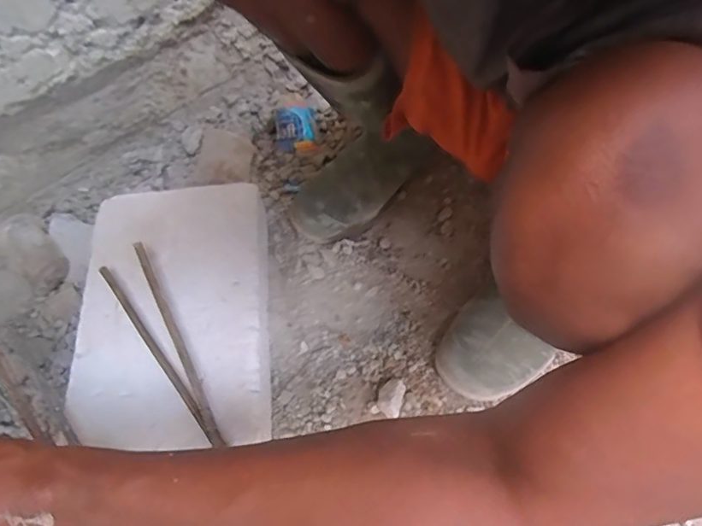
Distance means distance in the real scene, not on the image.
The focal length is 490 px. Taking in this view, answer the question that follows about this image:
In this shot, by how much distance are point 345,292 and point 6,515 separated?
16.07 inches

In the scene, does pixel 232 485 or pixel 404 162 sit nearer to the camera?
pixel 232 485

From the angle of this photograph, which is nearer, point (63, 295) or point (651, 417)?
point (651, 417)

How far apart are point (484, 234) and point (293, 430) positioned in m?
0.33

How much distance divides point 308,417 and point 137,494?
0.994 feet

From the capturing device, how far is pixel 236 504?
9.90 inches

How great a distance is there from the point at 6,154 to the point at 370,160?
1.448 feet

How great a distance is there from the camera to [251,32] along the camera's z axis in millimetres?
682

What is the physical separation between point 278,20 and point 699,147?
273 mm

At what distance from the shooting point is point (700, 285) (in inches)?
6.30

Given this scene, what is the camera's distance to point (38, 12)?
1.619 feet

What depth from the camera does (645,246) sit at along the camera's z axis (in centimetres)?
16.3

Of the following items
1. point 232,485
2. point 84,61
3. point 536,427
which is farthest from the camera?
point 84,61

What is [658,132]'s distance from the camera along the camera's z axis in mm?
155

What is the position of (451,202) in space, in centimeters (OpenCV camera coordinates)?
(13.3, -8.0, 65.1)

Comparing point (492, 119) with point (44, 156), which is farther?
point (44, 156)

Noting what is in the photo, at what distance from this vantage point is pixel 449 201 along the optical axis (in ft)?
2.14

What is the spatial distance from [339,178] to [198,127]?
24.9 centimetres

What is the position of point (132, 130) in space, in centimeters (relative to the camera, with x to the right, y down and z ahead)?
(-30.0, -18.3, 67.7)

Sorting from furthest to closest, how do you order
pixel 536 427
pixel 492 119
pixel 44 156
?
pixel 44 156 → pixel 492 119 → pixel 536 427

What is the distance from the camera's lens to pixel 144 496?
26.3cm

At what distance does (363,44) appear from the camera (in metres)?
0.37

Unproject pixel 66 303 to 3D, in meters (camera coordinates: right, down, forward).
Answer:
(-0.372, 0.053, 0.644)
